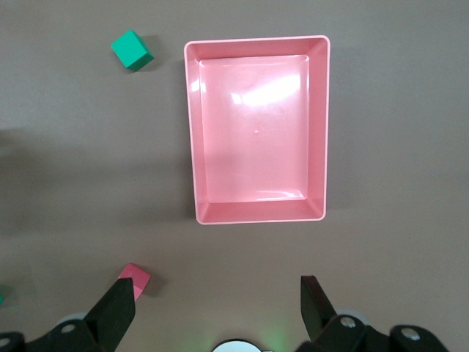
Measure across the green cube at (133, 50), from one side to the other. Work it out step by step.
Actual size ≈ 5.4 cm
Edge pixels: (120, 60), (144, 43)
Size in pixels = √((144 − 120)² + (60 − 43)²) = 29 px
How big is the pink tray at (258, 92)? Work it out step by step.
Actual size ≈ 32.5 cm
Edge pixels: (256, 39), (263, 221)
Size in pixels = √((263 − 256)² + (221 − 39)²) = 182 px
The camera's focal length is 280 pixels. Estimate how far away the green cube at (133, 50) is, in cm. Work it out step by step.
Distance from the camera = focal length × actual size ÷ size in pixels = 280 × 5.4 ÷ 29 = 52.1 cm
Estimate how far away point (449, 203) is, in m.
0.62
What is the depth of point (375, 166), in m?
0.60
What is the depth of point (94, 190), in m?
0.62
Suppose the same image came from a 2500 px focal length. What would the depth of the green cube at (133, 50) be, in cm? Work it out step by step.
Distance from the camera = focal length × actual size ÷ size in pixels = 2500 × 5.4 ÷ 29 = 465.5 cm
